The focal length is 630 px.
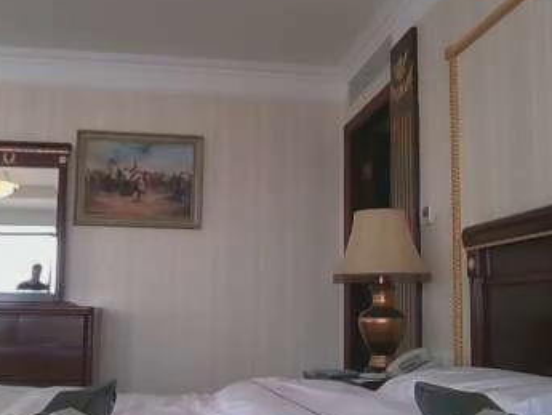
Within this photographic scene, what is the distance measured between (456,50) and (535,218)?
991 mm

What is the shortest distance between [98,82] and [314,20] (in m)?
1.424

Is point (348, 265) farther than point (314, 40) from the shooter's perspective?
No

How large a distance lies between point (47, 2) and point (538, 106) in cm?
254.6

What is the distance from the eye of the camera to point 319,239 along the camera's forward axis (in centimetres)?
412.7

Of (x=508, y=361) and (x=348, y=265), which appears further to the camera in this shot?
(x=348, y=265)

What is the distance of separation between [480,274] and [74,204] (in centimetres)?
253.5

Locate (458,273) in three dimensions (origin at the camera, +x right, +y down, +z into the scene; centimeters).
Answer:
(74.2, 27.1, 259.3)

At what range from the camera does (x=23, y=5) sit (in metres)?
3.396

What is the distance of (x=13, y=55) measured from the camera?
3912mm

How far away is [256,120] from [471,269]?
2169mm

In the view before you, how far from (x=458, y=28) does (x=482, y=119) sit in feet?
1.570

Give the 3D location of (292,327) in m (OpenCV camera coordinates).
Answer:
(0.101, 0.772, 3.992)

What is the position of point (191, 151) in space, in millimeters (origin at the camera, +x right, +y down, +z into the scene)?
(-548, -358, 4053)

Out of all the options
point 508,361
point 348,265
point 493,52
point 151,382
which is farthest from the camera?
point 151,382

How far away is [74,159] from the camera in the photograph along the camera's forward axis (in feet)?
12.779

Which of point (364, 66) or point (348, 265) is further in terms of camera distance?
point (364, 66)

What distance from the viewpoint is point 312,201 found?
4.162 metres

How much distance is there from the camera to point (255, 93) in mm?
4208

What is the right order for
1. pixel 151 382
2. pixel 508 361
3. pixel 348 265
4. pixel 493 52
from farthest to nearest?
pixel 151 382 → pixel 348 265 → pixel 493 52 → pixel 508 361

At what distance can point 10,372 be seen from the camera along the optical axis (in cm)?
318.0

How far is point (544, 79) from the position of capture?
210.7 centimetres

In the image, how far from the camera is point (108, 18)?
3.562 m
